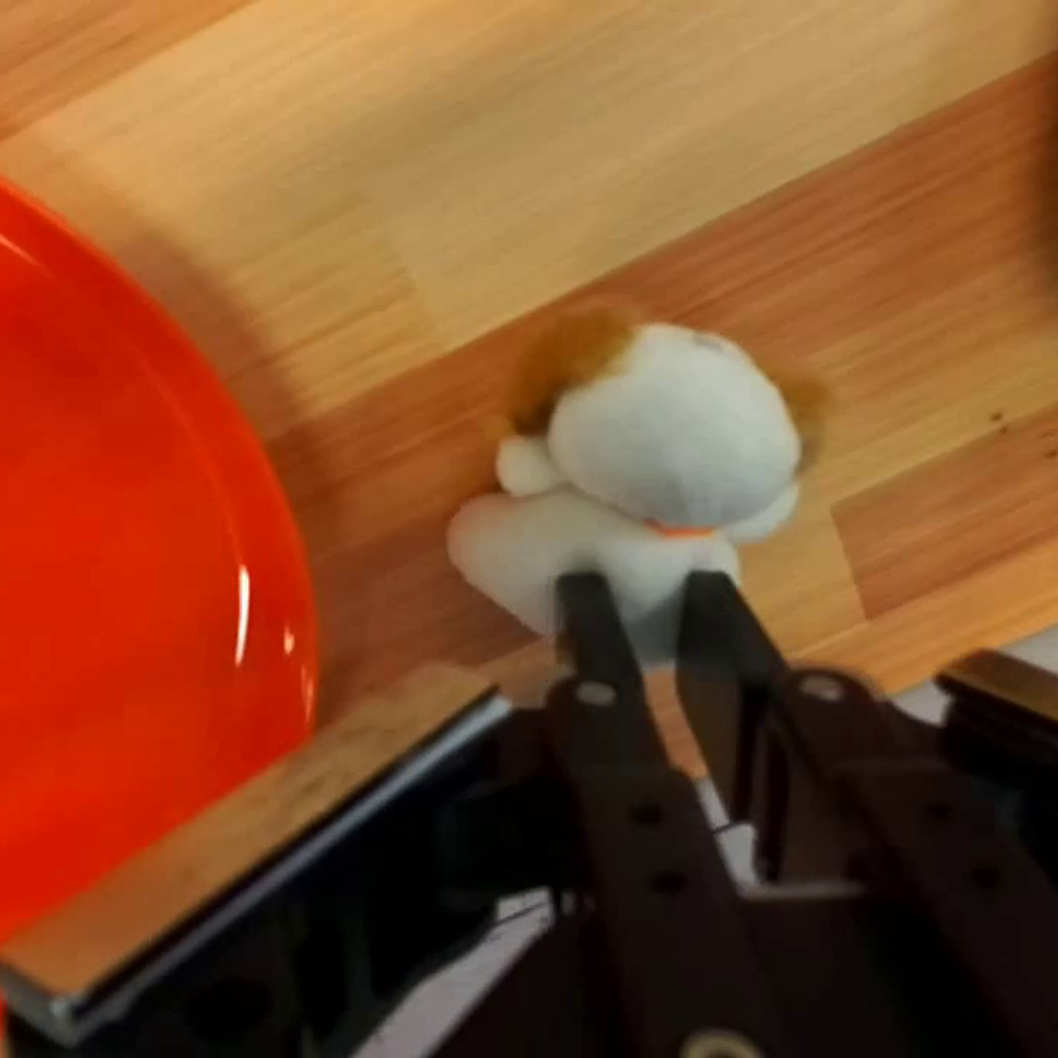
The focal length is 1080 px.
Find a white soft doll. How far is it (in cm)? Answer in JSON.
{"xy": [650, 457], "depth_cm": 16.5}
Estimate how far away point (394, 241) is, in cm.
17.2
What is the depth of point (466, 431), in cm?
18.8
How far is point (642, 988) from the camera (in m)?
0.07
